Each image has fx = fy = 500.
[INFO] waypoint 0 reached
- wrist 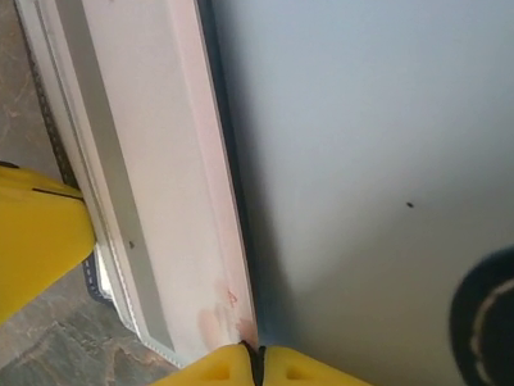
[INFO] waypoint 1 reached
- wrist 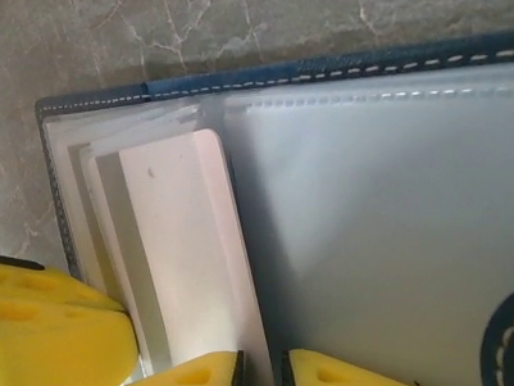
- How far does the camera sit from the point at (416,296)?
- Approximately 0.073 m
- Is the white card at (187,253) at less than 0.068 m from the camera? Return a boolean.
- False
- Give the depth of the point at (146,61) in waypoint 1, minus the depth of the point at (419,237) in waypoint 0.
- 0.042 m
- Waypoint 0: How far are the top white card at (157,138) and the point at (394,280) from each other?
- Approximately 0.052 m
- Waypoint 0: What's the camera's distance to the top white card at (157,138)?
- Approximately 0.099 m
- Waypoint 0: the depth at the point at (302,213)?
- Approximately 0.090 m
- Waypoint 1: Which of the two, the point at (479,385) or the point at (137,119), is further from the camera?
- The point at (137,119)
